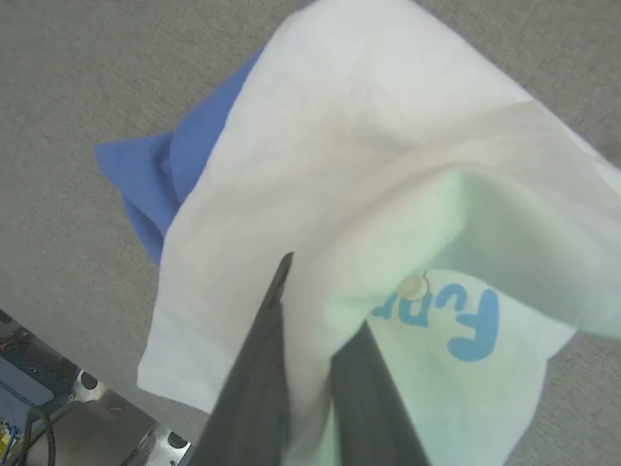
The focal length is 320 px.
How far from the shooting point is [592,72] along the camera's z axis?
0.401ft

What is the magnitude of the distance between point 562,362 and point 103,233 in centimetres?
21.5

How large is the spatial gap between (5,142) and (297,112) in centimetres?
14.8

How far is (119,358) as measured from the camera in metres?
0.162

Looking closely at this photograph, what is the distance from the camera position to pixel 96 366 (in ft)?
0.541

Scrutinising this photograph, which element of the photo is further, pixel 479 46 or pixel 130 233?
pixel 130 233

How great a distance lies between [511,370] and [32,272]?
234 mm

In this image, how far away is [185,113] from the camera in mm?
137

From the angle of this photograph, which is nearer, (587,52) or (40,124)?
(587,52)

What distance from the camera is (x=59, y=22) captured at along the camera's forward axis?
0.138 metres

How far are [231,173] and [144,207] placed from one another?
44 millimetres

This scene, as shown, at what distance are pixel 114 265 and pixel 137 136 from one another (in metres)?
0.062

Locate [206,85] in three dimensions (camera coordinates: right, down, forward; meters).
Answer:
(-0.045, -0.064, 0.136)

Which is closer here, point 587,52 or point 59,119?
point 587,52

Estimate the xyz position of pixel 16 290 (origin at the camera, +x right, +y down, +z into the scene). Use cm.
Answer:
(-15.6, 3.1, 15.9)

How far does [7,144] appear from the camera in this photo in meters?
0.149

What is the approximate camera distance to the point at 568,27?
0.122 m

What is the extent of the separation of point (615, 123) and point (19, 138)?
0.265m

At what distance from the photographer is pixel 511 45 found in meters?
0.125

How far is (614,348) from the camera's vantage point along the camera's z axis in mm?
135

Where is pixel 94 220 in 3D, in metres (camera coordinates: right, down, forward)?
(-0.104, -0.006, 0.148)
